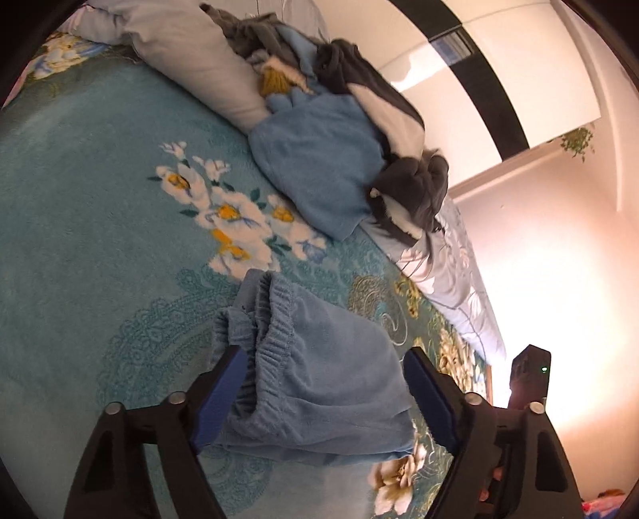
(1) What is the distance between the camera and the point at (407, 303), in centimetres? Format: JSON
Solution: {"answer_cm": 43}
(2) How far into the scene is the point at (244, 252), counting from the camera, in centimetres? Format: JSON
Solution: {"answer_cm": 23}
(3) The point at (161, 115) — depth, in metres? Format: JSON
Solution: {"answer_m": 0.19}
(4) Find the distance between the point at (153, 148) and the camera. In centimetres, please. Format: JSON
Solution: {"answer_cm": 18}
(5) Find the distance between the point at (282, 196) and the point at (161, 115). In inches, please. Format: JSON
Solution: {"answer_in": 7}
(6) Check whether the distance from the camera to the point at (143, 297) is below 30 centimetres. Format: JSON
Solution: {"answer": true}
